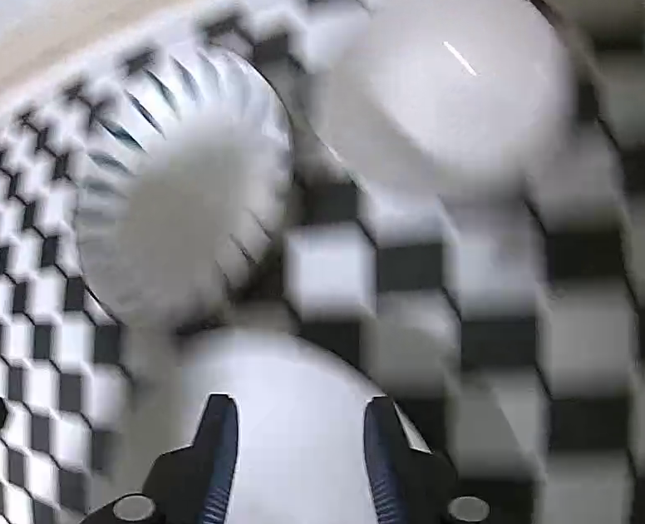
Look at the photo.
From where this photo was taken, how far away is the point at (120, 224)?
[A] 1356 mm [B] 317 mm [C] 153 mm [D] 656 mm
B

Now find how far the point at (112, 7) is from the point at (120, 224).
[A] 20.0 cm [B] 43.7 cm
A

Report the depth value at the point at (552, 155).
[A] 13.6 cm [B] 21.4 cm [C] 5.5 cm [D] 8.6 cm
B

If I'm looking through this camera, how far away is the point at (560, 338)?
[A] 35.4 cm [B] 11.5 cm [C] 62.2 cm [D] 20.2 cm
D

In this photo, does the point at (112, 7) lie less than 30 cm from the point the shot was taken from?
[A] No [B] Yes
A

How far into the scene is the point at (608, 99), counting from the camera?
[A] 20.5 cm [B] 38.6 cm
A

